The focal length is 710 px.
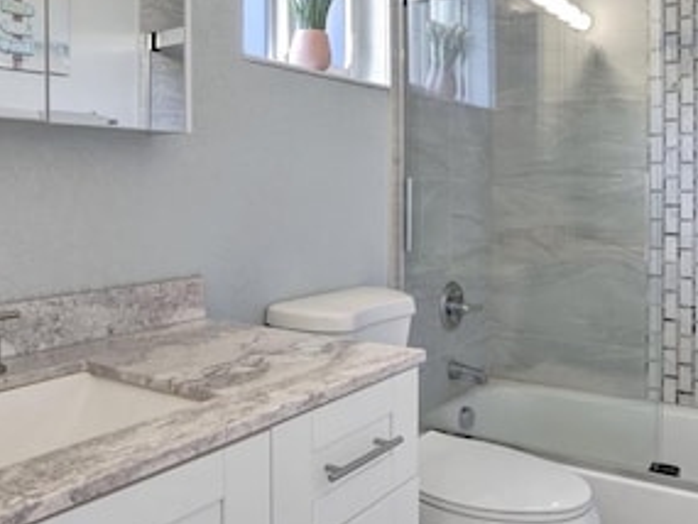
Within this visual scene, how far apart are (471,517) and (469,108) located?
132 cm

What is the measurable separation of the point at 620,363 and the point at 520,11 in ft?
3.85

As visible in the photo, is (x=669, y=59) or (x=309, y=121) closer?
(x=309, y=121)

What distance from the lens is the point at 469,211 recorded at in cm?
249

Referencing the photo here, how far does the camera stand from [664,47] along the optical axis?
2512 mm

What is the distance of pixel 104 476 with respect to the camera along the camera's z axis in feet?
2.49

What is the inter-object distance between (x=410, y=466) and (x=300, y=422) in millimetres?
365

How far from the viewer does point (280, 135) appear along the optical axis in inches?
71.6

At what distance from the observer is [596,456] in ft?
7.23

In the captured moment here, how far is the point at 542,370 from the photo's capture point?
241 cm

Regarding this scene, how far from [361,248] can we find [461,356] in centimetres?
60

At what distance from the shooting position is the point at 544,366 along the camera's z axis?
241 centimetres

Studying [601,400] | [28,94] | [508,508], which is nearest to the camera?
[28,94]

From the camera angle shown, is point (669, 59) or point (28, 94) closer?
point (28, 94)

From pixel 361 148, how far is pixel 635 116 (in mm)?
915

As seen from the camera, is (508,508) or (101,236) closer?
(101,236)

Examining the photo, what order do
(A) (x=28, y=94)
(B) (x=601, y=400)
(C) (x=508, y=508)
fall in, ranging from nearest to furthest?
1. (A) (x=28, y=94)
2. (C) (x=508, y=508)
3. (B) (x=601, y=400)

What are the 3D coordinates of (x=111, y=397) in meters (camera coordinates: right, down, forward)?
(-0.38, 0.22, 1.16)

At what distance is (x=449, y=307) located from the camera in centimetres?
246

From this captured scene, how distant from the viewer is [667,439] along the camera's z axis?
2.54m

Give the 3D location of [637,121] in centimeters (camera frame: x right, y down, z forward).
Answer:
(94, -47, 227)

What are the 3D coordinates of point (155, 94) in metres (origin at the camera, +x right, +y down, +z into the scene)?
(-0.40, -0.35, 1.42)

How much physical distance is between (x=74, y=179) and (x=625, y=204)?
170 cm
